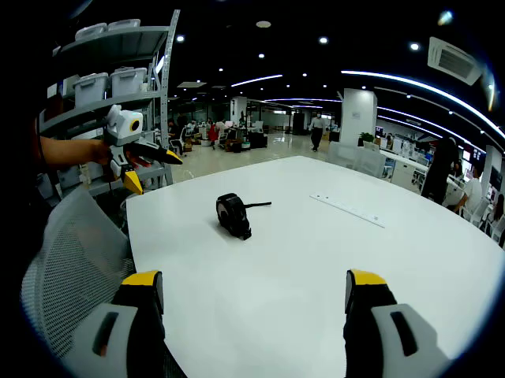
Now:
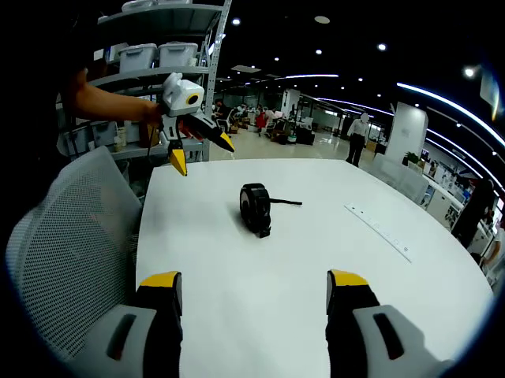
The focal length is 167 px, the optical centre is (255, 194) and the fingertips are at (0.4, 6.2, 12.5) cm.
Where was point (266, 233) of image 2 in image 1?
[249, 235]
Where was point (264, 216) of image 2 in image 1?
[243, 220]
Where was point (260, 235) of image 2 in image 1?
[244, 237]
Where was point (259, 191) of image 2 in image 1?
[233, 200]
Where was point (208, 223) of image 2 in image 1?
[192, 238]
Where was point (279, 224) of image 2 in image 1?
[257, 225]
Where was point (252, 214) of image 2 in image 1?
[232, 221]
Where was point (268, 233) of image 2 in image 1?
[250, 234]
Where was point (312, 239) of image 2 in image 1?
[290, 231]
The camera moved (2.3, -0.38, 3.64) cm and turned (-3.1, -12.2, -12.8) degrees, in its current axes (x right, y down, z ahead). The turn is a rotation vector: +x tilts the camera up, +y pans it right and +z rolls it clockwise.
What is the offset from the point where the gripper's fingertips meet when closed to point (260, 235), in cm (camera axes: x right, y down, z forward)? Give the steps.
In image 1: (244, 237)
Lens distortion: too large to triangulate
Depth ≈ 33.0 cm
Right of the camera = (x − centre x) × depth ÷ focal length = (260 − 255) × 33.0 ÷ 167 = 1.0 cm
Down from the camera = (y − centre y) × depth ÷ focal length = (235 − 194) × 33.0 ÷ 167 = 8.1 cm
Offset = (right, down, depth) − fingertips = (1.0, 8.1, 33.0) − (0.4, 6.2, 12.5) = (0.6, 1.9, 20.5) cm
Between the fingers? no
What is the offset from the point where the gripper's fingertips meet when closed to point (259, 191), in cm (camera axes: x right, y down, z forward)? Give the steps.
In image 1: (233, 200)
Lens distortion: small
Without the rotation = (233, 200) rotated by (3.1, 12.2, 12.8) degrees = (269, 190)
Parallax in x = 269 − 259 = 10 px
Pixels from centre = 269 − 255 = 14 px
Depth = (focal length × move right − pixels from centre × move ahead) ÷ parallax = (167 × 2.3 − 14 × 3.64) ÷ 10 = (384.1 − 50.96) ÷ 10 = 333.14 ÷ 10 = 33.3 cm
Right of the camera = (x − centre x) × depth ÷ focal length = (259 − 255) × 33.3 ÷ 167 = 0.8 cm
Down from the camera = (y − centre y) × depth ÷ focal length = (191 − 194) × 33.3 ÷ 167 = -0.6 cm
Offset = (right, down, depth) − fingertips = (0.8, -0.6, 33.3) − (0.4, 6.2, 12.5) = (0.4, -6.8, 20.8) cm
Between the fingers? no
